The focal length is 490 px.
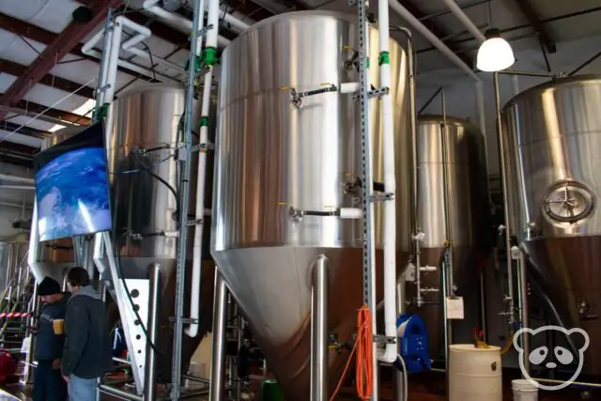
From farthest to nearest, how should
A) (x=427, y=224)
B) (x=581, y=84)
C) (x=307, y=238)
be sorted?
1. (x=427, y=224)
2. (x=581, y=84)
3. (x=307, y=238)

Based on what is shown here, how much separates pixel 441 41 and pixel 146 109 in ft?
11.5

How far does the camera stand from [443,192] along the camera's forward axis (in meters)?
4.95

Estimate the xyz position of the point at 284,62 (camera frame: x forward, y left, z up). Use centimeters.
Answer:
(264, 9, 75)

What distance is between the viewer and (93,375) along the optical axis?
129 inches

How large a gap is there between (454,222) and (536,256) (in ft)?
3.69

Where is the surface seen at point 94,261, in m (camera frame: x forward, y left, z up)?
(4.12, 1.74, -0.52)

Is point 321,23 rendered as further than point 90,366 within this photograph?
No

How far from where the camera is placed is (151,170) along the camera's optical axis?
149 inches

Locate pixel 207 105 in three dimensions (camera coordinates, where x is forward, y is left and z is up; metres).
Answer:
(3.39, 0.65, 0.66)

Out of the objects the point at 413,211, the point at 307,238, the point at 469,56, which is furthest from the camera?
the point at 469,56

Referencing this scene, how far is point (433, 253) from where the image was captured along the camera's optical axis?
187 inches

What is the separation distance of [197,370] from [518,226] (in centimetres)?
321

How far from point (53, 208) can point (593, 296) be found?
418 centimetres

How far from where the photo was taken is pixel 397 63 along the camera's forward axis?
9.53ft

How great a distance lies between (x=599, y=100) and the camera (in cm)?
371

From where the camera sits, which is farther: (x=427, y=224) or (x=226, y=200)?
(x=427, y=224)

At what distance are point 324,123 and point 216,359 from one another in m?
1.52

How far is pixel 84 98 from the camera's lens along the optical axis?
748 centimetres

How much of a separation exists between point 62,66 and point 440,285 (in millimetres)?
5498

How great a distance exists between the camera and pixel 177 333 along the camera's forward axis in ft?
9.93

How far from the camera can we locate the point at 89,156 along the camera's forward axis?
356 centimetres

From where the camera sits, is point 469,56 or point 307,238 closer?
point 307,238
